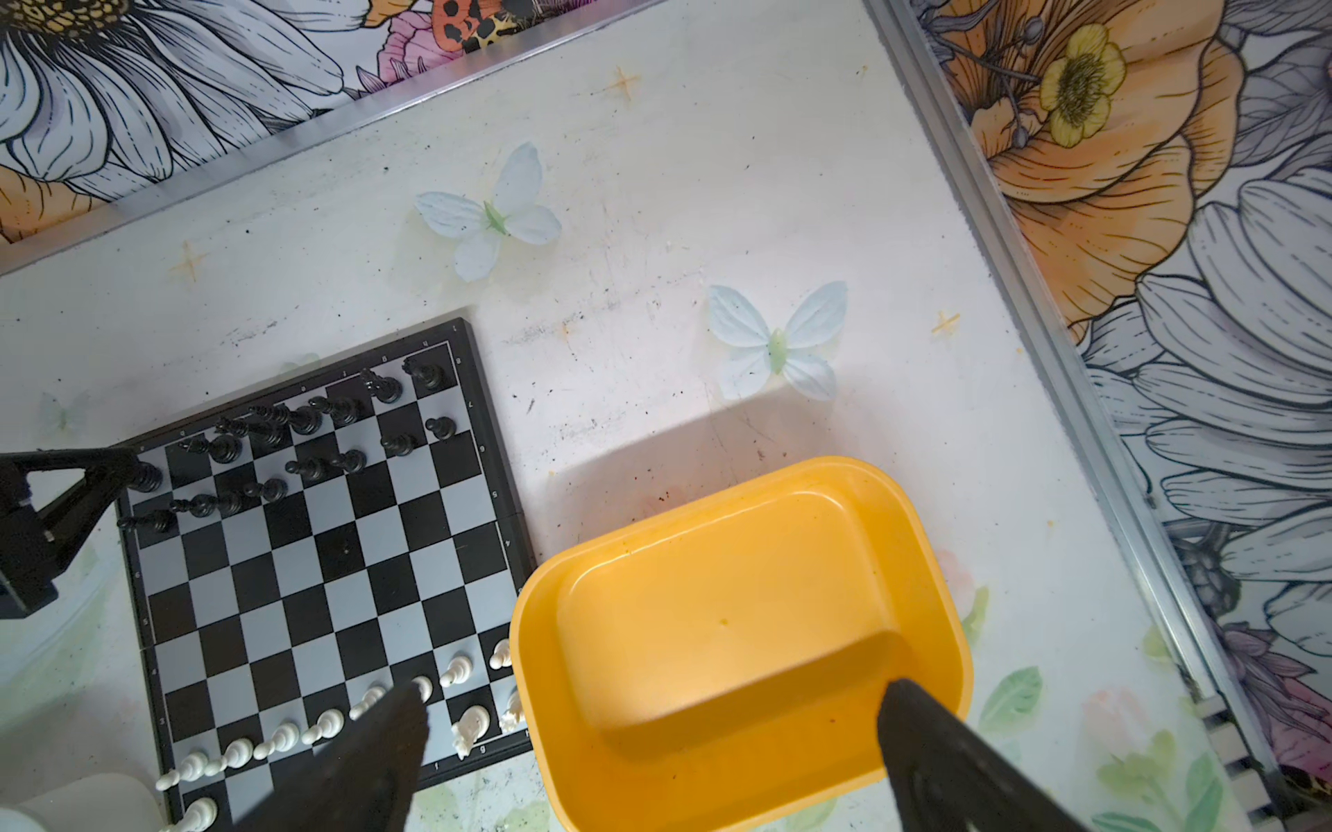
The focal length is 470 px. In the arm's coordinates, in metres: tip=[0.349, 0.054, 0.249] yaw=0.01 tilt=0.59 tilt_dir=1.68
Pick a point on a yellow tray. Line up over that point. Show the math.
Yellow tray: pixel (720, 612)
Going straight down, the gripper lands at: (672, 556)
Offset right in the image: about 0.033 m
Offset up in the image: about -0.035 m
Image right, in the arm's axes = (cos(yaw), sin(yaw)) = (cos(0.01), sin(0.01)) = (1.000, 0.010)
Image up, in the arm's axes = (-sin(yaw), cos(yaw)) = (-0.010, 1.000)
Move = offset right * image right + offset up * image up = 0.033 * (1.000, 0.010) + (-0.035) * (-0.010, 1.000) = (0.033, -0.035) m
Goal = tip + move = (0.349, 0.054) + (0.033, -0.035) = (0.382, 0.019) m
Distance to move = sqrt(0.033^2 + (-0.035)^2) = 0.048 m
Lined up before the move (within 0.02 m)? 0.048 >= 0.02, so no
